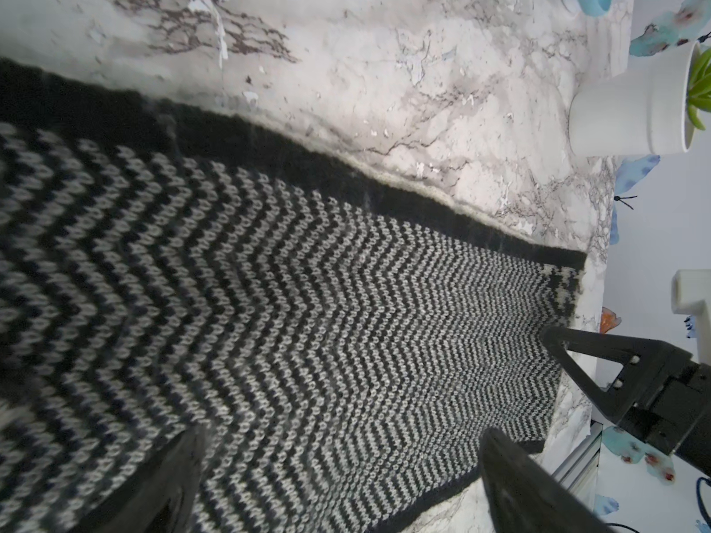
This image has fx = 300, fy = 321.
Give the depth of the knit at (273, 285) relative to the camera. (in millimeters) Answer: 138 mm
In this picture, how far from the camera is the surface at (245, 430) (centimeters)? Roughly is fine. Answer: 13 cm
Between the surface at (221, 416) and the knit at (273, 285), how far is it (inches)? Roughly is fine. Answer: 2 in
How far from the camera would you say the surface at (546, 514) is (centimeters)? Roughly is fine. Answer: 6 cm
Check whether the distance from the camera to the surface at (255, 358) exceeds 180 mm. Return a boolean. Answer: false
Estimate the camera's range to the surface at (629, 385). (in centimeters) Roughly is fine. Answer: 24 cm
